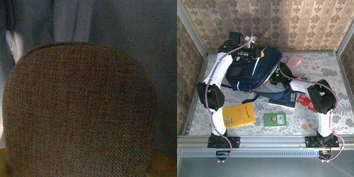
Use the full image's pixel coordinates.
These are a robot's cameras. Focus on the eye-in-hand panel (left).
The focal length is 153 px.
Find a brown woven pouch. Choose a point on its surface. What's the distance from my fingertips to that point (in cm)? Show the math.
Where the fingertips would meet: at (71, 151), depth ≈ 9.3 cm
Brown woven pouch: at (79, 112), depth ≈ 6.1 cm
Ahead = object depth − fingertip depth = 6.1 − 9.3 = -3.2 cm
Right of the fingertips ≈ 0.3 cm
Down from the fingertips ≈ -2.8 cm
Straight-line distance = √(ahead² + right² + down²) = √((-3.2)² + 0.3² + (-2.8)²) = 4.3 cm
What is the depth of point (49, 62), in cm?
6.3
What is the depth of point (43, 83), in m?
0.062
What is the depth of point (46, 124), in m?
0.063
